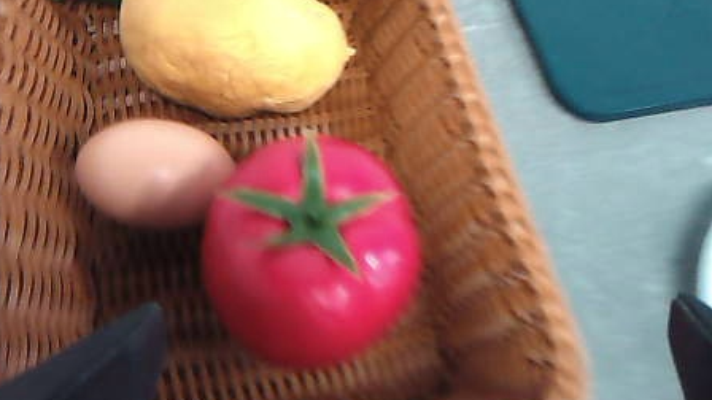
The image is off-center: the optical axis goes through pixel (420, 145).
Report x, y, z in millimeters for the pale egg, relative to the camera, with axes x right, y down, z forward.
(-102, 10, 274)

